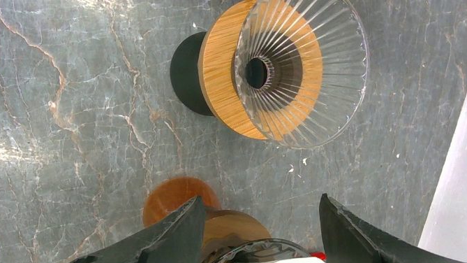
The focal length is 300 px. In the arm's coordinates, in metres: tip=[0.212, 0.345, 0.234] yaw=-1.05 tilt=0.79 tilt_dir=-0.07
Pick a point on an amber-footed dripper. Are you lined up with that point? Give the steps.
Amber-footed dripper: at (232, 228)
Going straight down, the gripper lands at: (166, 139)
Gap right in the picture ≈ 0.019 m
Gap up in the picture ≈ -0.055 m
Picture right, in the arm's axes = (cos(yaw), sin(yaw)) = (cos(-1.05), sin(-1.05)) = (0.498, -0.867)
Picture up, in the arm's axes = (-sin(yaw), cos(yaw)) = (0.867, 0.498)
Move = gap right × picture right + gap up × picture up = 0.019 × (0.498, -0.867) + (-0.055) × (0.867, 0.498) = (-0.038, -0.044) m
Goal = tip + move = (0.212, 0.345) + (-0.038, -0.044) = (0.174, 0.301) m
Distance to move = √((-0.038)² + (-0.044)²) = 0.058 m
Lined up (within 0.02 m)? 0.058 ≥ 0.02, so no
